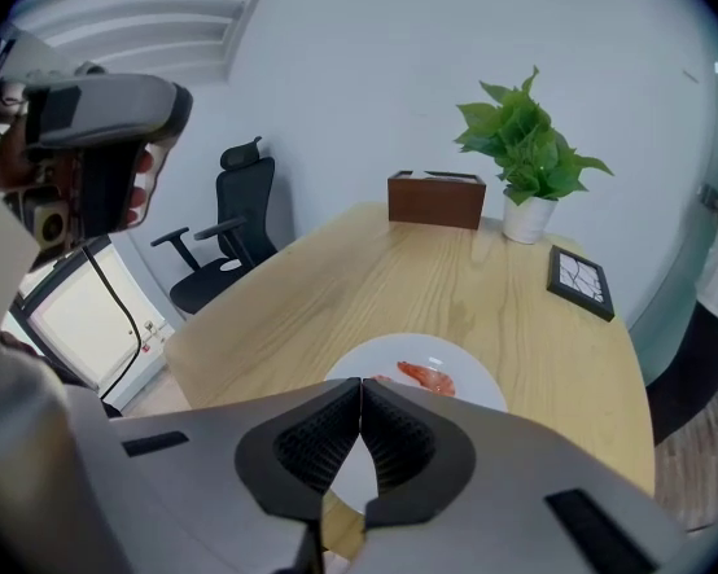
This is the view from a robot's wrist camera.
Prompt: How far does point (224, 228) lie from the point of view of this shot? (in centimetres)
Response: About 69.4 centimetres

Prompt: Please report the distance between the lens and the plate located at (472, 378). (in centimetres)
Response: About 14.4 centimetres

Prompt: Find the depth of the shrimp located at (428, 376). (in centimetres)
Response: About 15.5 centimetres

Prompt: please estimate depth for point (417, 333)
(in centimetres)
Response: About 19.9 centimetres

Prompt: Need to know the nearer one: point (303, 283) or point (254, 226).
Response: Point (303, 283)

Prompt: What's the camera's distance to point (283, 182)? (in centimetres)
Response: About 112.6 centimetres

Prompt: Would point (403, 153) be farther from the viewpoint than point (265, 180)?
Response: No

Prompt: Tell me how far it is between the shrimp located at (428, 376) and the plate located at (472, 378). (in centimetres)
Response: About 3.9 centimetres

